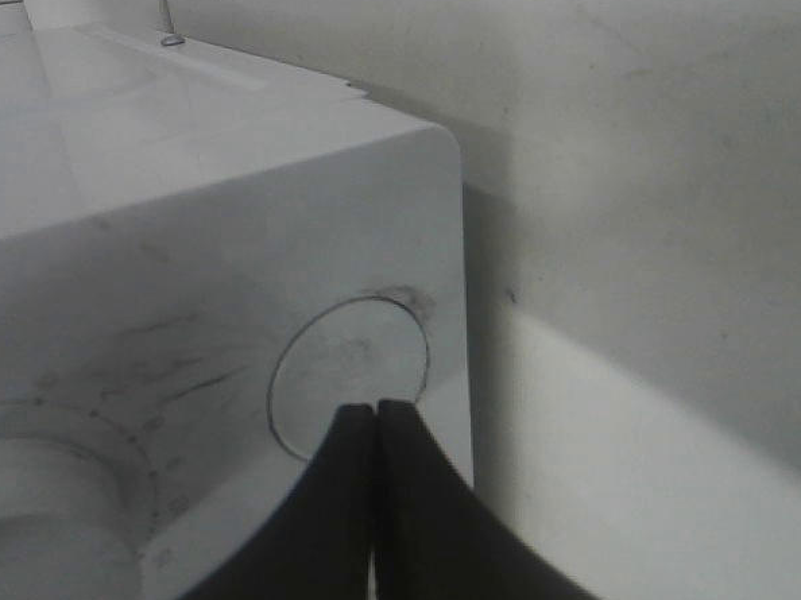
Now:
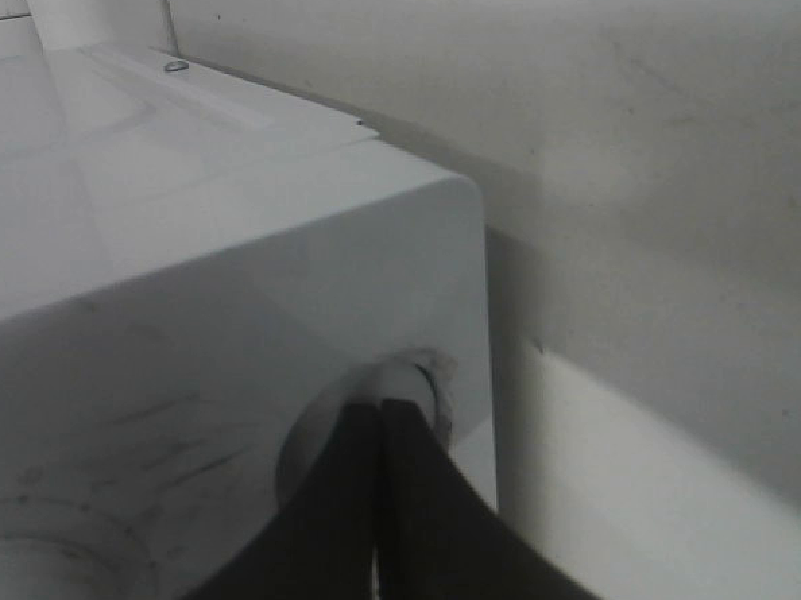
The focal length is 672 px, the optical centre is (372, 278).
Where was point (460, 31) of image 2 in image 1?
[441, 0]
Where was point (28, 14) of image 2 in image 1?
[20, 0]
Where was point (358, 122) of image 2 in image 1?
[347, 84]
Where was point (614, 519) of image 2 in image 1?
[579, 455]
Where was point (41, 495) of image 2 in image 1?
[55, 399]
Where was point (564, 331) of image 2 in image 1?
[534, 279]
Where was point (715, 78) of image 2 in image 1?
[664, 32]
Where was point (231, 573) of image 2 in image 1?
on the gripper
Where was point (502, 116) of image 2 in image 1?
[479, 78]
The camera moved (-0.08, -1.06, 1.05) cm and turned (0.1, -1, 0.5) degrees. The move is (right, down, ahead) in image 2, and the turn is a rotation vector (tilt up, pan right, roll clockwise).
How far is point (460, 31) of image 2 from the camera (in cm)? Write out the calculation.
In image 1: (441, 0)
Lens distortion: small
Corrected for the turn = (441, 0) rotated by (-0.1, 1, -0.5) degrees = (450, 0)
Disparity in y = 0 - 31 = -31 px
Pixels from centre = 0 - 278 = -278 px
Depth = (focal length * move down - pixels from centre * move ahead) / disparity = (672 * (-1.06) - (-278) * 1.05) / (-31) = (-712.32 - (-291.9)) / (-31) = -420.42 / (-31) = 13.6 cm
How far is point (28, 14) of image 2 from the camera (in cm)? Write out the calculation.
In image 1: (20, 0)
Lens distortion: small
Corrected for the turn = (20, 0) rotated by (-0.1, 1, -0.5) degrees = (33, 7)
Disparity in y = 7 - 14 = -7 px, too small to triangulate
Depth ≈ 78.5 cm
